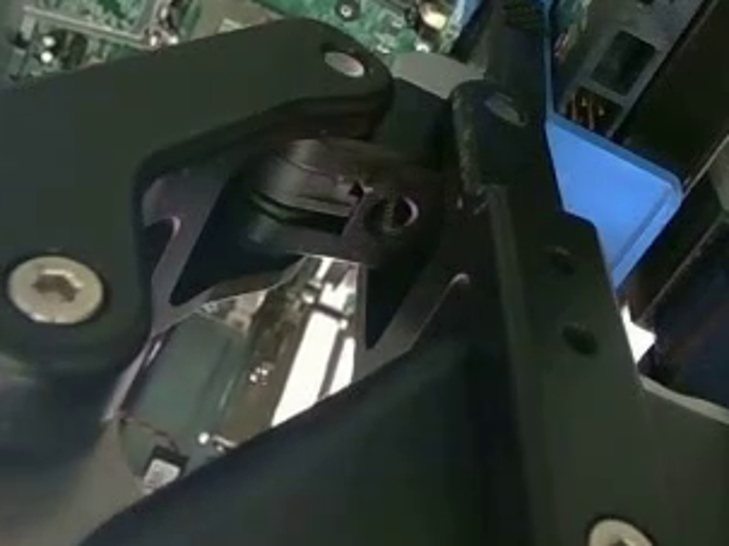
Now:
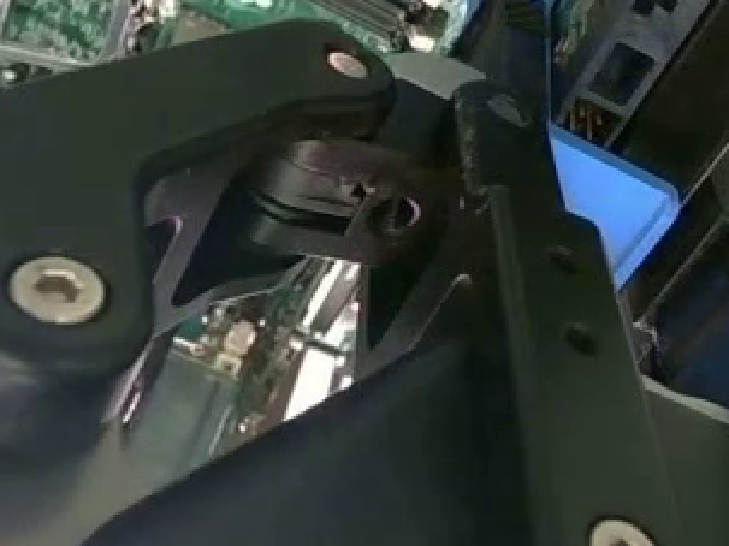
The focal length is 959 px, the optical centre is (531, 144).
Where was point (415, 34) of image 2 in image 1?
[428, 11]
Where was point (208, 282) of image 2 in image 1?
on the gripper
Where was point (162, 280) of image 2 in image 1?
on the gripper
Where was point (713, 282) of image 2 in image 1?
on the gripper
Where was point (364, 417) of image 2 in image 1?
on the gripper
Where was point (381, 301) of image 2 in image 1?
on the gripper
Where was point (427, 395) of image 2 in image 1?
on the gripper
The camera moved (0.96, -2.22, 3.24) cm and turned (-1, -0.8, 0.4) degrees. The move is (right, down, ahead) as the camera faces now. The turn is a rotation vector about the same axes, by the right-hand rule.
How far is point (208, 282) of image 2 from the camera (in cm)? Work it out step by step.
In image 1: it moves with the camera, so can't triangulate
Depth by eye ≈ 9.8 cm
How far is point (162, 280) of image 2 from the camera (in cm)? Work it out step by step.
In image 1: it moves with the camera, so can't triangulate
Depth by eye ≈ 9.1 cm
